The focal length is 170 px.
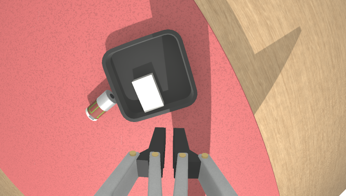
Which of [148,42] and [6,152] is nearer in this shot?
[148,42]

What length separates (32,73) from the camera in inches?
9.34

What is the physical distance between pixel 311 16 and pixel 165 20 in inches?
60.08

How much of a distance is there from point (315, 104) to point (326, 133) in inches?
22.15

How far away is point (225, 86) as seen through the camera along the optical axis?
0.863 ft

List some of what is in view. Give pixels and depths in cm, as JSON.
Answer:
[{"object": "battery", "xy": [101, 105], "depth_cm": 23.6}, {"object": "tray", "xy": [146, 62], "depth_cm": 24.3}, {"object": "block", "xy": [148, 93], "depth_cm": 24.0}]

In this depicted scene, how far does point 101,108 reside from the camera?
23.8cm

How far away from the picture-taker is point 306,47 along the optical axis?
3.497 ft

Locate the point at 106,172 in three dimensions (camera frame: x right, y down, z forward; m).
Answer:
(-0.138, 0.153, 0.307)

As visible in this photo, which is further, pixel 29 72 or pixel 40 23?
pixel 29 72

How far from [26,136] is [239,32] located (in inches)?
47.63

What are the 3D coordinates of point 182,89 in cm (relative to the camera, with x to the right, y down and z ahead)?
(1.5, -1.3, 25.8)

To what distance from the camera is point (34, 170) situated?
1.010 feet

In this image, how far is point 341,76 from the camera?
3.819 ft

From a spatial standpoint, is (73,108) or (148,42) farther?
(73,108)

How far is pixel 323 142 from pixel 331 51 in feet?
3.51

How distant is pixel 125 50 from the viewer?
236 millimetres

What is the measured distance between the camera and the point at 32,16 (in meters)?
0.20
